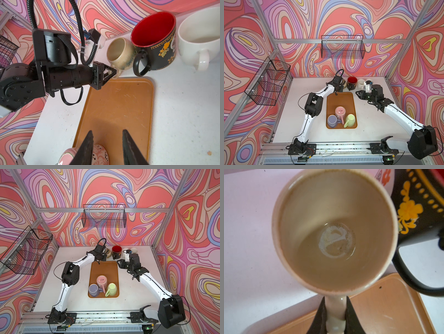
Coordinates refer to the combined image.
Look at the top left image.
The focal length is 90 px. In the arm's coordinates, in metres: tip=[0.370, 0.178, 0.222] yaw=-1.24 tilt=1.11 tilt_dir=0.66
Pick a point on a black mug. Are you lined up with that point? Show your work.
Black mug: at (159, 47)
Where the gripper would land if it went straight down: (147, 138)
Error right in the image ~ 0.088 m
Error up in the image ~ 0.169 m
Image right, in the arm's axes = (cos(yaw), sin(yaw)) = (cos(-1.24), sin(-1.24)) = (0.325, -0.946)
Image up, in the arm's axes = (-sin(yaw), cos(yaw)) = (0.946, 0.325)
Move = error right * image right + error up * image up = 0.088 * (0.325, -0.946) + 0.169 * (0.946, 0.325) = (0.188, -0.028) m
Goal = tip + move = (0.370, 0.178) + (0.188, -0.028) = (0.558, 0.150) m
Length of the move = sqrt(0.188**2 + (-0.028)**2) = 0.190 m
Lined up (within 0.02 m)? 0.190 >= 0.02, so no
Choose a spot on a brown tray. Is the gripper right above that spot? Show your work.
Brown tray: at (116, 106)
Where the gripper would land if it went straight down: (147, 138)
Error right in the image ~ -0.082 m
Error up in the image ~ 0.093 m
Image right, in the arm's axes = (cos(yaw), sin(yaw)) = (cos(-1.24), sin(-1.24)) = (0.325, -0.946)
Image up, in the arm's axes = (-sin(yaw), cos(yaw)) = (0.946, 0.325)
Move = error right * image right + error up * image up = -0.082 * (0.325, -0.946) + 0.093 * (0.946, 0.325) = (0.061, 0.108) m
Goal = tip + move = (0.370, 0.178) + (0.061, 0.108) = (0.431, 0.286) m
Length of the move = sqrt(0.061**2 + 0.108**2) = 0.124 m
Lined up (within 0.02 m)? 0.124 >= 0.02, so no
